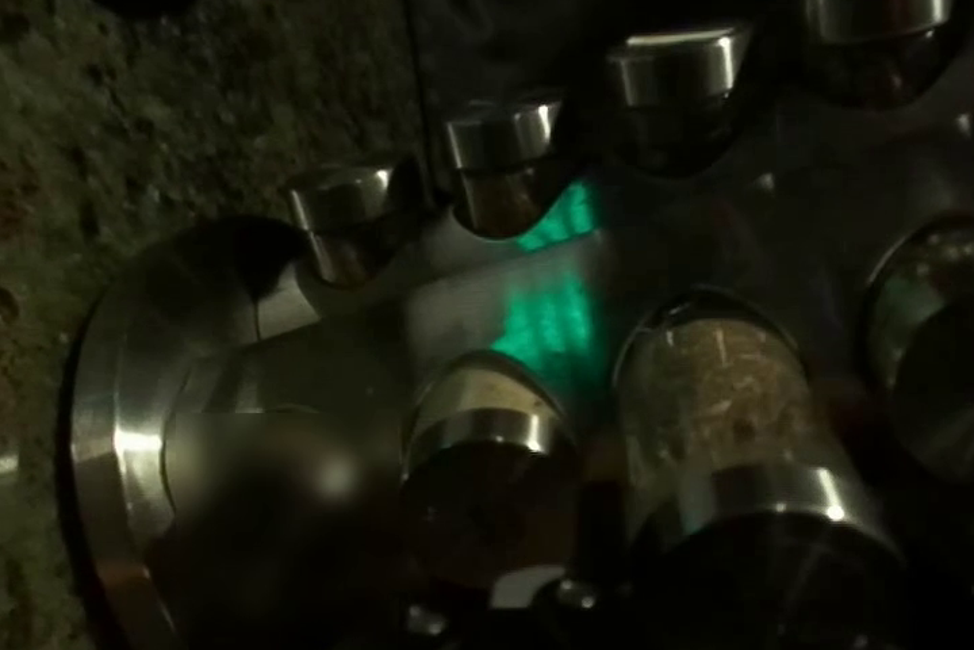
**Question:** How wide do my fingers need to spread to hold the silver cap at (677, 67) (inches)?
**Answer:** 0.8in.

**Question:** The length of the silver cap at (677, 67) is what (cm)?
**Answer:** 3.8cm.

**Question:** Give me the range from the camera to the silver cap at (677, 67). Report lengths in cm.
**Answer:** 28.1cm.

